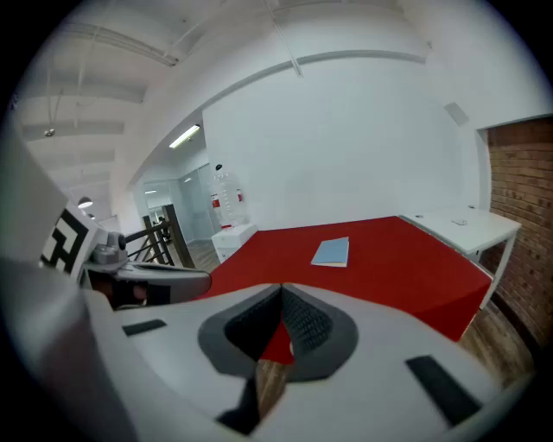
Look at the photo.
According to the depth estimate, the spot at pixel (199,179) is three hundred thirty-one centimetres from the camera.
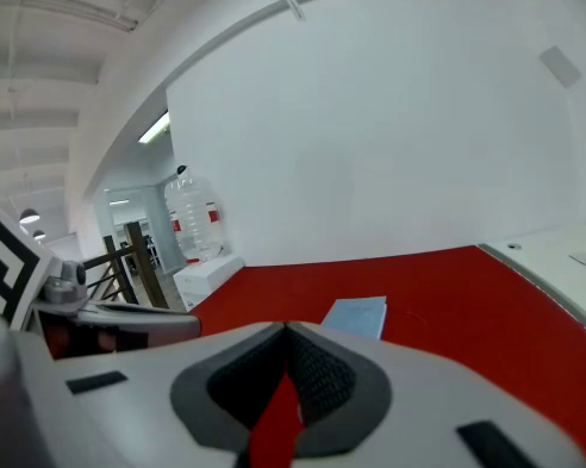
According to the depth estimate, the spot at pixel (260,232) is ninety-three centimetres from the camera.
